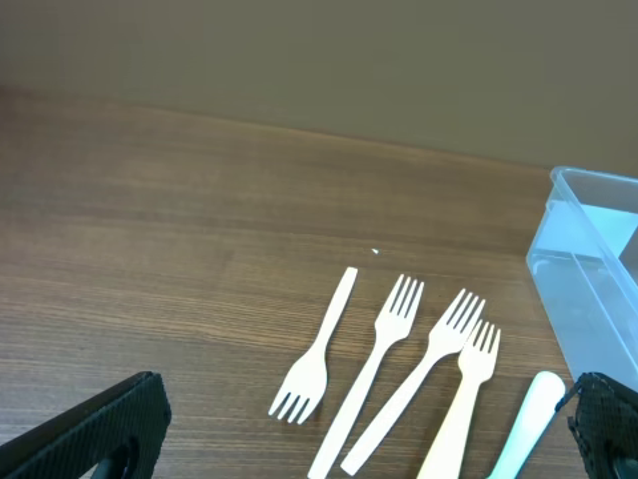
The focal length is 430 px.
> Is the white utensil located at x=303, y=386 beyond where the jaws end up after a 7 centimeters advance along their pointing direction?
Yes
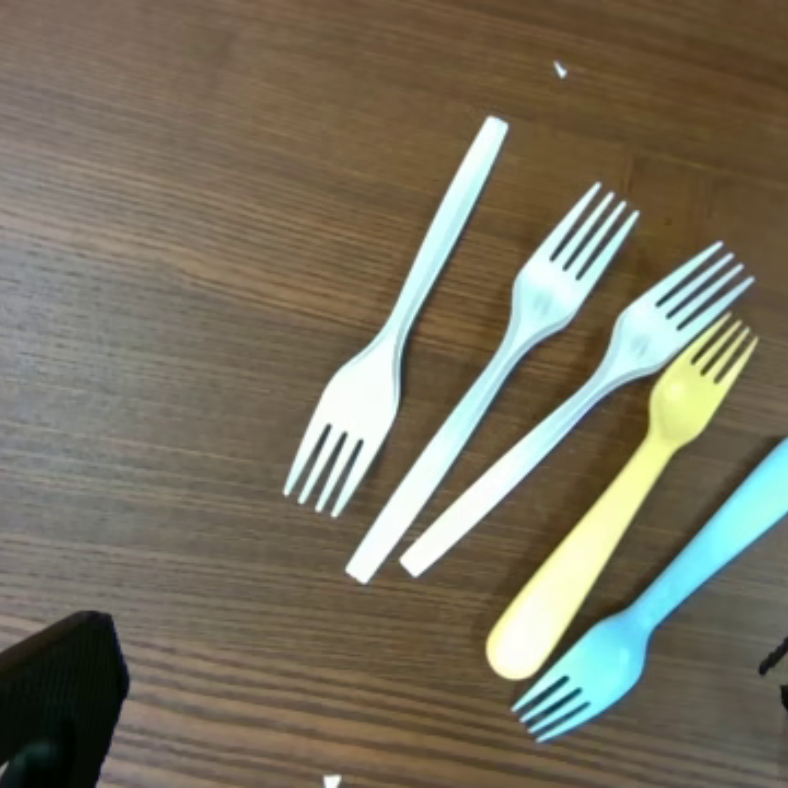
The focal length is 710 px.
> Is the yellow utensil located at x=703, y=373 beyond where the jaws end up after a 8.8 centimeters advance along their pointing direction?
Yes
